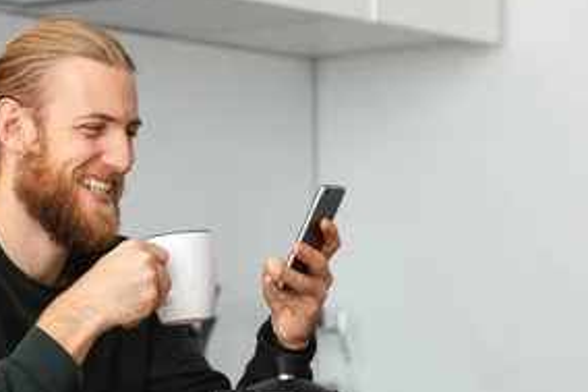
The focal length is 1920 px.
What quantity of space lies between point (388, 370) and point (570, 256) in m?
0.56

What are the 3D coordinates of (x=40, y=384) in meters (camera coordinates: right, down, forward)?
(-0.23, 0.17, 1.75)

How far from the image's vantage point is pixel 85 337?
1802 mm

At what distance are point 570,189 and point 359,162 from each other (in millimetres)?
588

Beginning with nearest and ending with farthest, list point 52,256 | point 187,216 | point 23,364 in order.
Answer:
point 23,364
point 52,256
point 187,216

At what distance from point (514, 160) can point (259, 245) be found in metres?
0.64

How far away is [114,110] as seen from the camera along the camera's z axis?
2.06 metres

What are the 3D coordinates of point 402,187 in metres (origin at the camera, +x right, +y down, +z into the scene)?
(0.27, -0.02, 4.76)

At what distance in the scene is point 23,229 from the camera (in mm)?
2063

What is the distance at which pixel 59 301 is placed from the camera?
1820mm

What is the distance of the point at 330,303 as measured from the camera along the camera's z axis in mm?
4859

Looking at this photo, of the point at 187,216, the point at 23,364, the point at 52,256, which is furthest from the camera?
the point at 187,216

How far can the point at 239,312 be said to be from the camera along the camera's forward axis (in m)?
4.53

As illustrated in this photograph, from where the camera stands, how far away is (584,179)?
448 centimetres

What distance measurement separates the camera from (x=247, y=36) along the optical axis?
175 inches

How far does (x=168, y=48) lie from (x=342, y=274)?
0.81m

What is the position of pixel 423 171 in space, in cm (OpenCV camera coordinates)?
(32, -6, 472)

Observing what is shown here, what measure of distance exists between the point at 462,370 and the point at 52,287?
264 centimetres

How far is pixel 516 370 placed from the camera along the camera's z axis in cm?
454

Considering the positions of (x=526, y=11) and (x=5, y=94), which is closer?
(x=5, y=94)

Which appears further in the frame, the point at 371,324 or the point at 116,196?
the point at 371,324

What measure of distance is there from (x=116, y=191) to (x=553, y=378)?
2.56 m

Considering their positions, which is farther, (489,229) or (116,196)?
(489,229)
